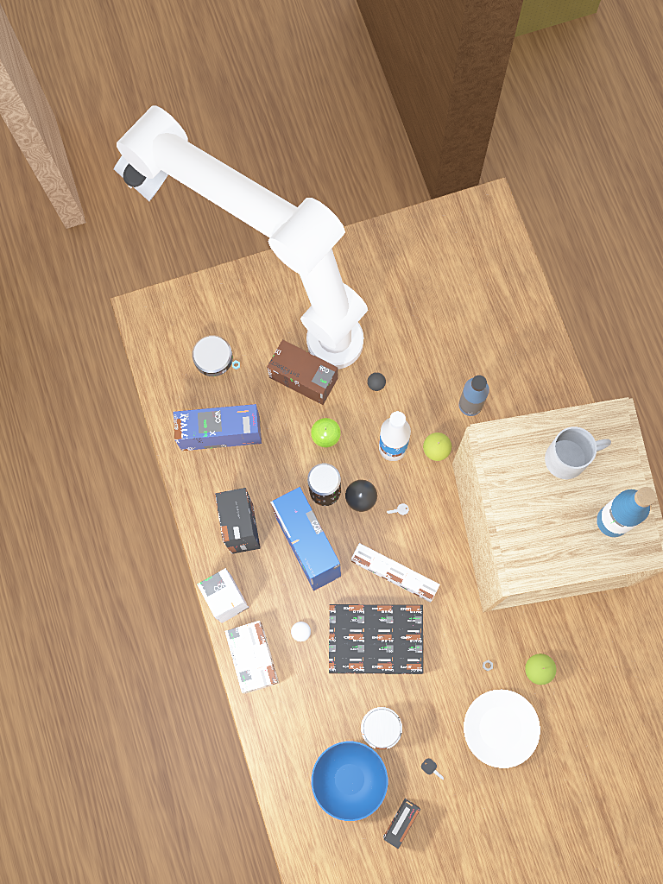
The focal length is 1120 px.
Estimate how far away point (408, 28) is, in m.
3.028
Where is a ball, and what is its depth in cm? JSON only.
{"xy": [376, 382], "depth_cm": 237.0}
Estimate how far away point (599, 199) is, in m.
3.411
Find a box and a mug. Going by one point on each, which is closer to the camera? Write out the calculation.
Box: pixel (217, 427), depth ≈ 229.0 cm
Mug: pixel (572, 452), depth ≈ 204.9 cm
Depths: 204.9 < 229.0
Answer: mug
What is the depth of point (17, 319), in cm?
334.6
